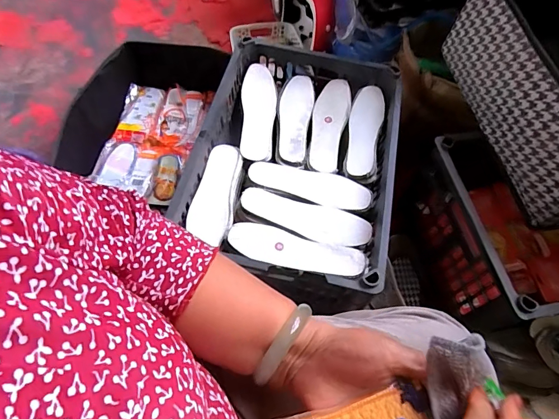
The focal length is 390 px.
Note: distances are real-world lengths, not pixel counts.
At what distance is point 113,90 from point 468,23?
31.31 inches

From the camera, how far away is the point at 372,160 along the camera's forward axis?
74.5 cm

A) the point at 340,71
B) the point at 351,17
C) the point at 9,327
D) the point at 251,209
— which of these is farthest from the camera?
the point at 351,17

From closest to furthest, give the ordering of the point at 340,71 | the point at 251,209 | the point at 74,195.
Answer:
the point at 74,195 → the point at 251,209 → the point at 340,71

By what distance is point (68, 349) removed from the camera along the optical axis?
0.179 m

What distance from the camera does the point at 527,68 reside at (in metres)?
0.589

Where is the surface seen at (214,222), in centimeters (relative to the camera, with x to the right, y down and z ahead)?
(-11.0, 2.1, 66.5)

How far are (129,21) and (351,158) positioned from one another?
0.987m

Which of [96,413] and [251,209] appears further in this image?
[251,209]

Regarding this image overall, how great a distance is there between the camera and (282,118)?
2.600ft

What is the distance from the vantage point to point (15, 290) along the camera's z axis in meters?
0.173

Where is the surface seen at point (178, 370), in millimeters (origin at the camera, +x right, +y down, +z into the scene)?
(-58, 93, 225)

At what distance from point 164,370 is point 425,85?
0.750 m

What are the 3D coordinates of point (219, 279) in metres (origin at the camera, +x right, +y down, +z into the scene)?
(-0.049, 0.056, 0.317)

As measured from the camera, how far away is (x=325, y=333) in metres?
0.310

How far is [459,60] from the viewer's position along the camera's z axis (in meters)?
0.739

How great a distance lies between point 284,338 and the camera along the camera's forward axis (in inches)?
12.09

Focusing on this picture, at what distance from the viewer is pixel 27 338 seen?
165mm

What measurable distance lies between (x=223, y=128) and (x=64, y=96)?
0.551 metres

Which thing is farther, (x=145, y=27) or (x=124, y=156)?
(x=145, y=27)

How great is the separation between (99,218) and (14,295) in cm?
12.0

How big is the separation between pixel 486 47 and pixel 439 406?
61.5 centimetres

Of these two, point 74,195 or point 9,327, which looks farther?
point 74,195
